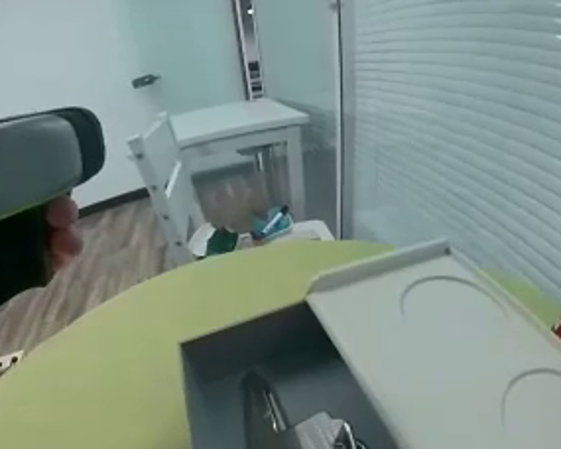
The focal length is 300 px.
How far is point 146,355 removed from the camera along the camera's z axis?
28.0 centimetres

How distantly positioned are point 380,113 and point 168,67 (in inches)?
93.84

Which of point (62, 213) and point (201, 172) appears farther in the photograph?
point (201, 172)

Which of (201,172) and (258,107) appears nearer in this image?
(258,107)

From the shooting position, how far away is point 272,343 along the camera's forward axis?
0.755 ft

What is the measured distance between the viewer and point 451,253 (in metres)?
0.247

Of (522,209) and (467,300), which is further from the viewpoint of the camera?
(522,209)

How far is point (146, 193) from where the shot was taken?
290.7cm

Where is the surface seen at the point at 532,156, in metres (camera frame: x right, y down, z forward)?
(0.365, -0.127, 0.377)

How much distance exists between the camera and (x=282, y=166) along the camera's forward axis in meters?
1.253

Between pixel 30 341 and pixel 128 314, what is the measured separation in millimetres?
1698

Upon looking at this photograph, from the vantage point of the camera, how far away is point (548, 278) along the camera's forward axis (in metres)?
0.360

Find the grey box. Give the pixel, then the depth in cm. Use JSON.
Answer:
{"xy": [231, 367], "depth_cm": 22.6}

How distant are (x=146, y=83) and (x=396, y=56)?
2.436 m

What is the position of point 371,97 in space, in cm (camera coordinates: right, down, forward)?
(23.7, -35.2, 80.8)

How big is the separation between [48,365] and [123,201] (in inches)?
113.79

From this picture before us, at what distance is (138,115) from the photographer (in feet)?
8.547

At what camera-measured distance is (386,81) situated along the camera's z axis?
0.720 meters
